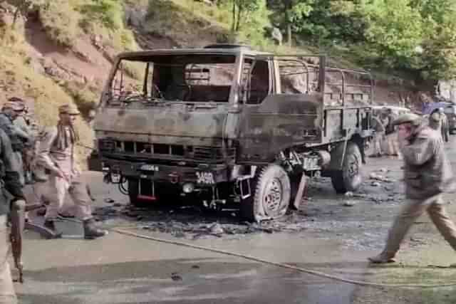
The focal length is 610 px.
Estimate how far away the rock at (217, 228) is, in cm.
773.4
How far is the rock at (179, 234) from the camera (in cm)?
759.8
